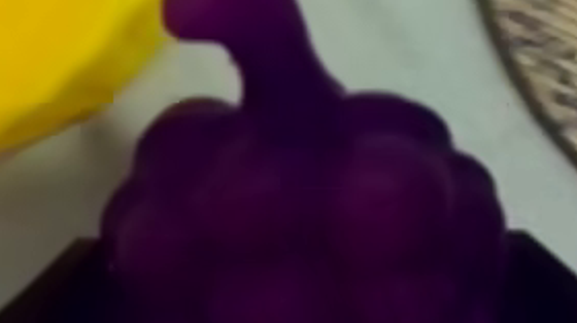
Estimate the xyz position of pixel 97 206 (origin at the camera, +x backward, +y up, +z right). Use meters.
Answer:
(-0.351, -0.021, -0.085)

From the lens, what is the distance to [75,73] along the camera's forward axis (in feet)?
0.767

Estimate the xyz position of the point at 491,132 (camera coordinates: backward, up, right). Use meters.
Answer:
(-0.337, 0.012, 0.087)

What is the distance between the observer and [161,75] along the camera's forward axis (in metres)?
0.348

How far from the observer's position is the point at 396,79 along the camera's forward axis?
0.340 m

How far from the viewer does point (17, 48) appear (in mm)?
348

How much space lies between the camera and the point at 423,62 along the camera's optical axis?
0.339 m

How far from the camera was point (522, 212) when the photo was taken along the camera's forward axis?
33.6cm

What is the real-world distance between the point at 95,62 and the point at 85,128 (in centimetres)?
11.6

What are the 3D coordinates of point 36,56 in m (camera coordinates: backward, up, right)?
(-0.348, 0.047, -0.115)

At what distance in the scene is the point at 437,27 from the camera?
1.109 feet

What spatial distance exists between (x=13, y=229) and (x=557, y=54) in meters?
0.256

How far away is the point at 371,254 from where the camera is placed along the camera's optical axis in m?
0.104

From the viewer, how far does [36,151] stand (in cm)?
35.4
